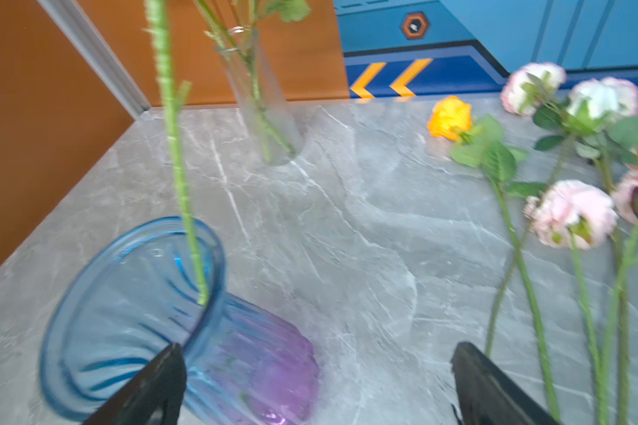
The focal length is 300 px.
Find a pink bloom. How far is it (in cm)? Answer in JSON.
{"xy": [575, 205], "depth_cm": 30.5}
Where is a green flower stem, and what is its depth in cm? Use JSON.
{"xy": [496, 187], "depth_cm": 38.9}
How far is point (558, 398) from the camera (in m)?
0.256
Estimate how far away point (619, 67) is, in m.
0.462
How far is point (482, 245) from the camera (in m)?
0.354
